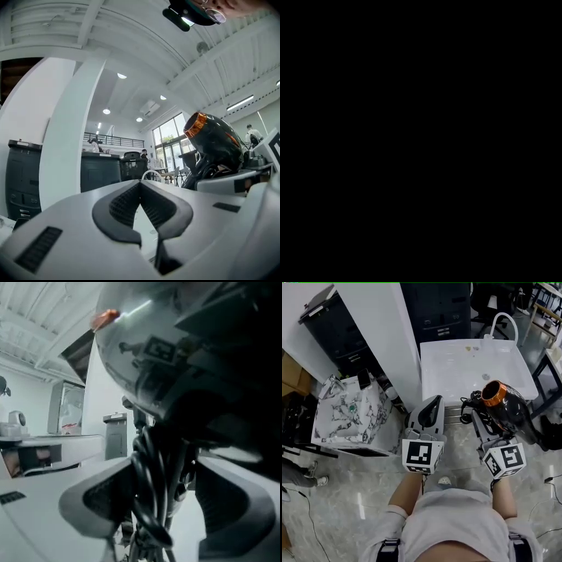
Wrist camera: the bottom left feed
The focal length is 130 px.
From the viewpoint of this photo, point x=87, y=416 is 1.41 m away.
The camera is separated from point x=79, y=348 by 2.15 m.
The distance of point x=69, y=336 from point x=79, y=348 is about 0.35 m.
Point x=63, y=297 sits 1.25 m from the camera.
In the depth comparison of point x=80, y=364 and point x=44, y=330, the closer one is point x=44, y=330.
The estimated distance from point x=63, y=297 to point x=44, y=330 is 0.83 m.
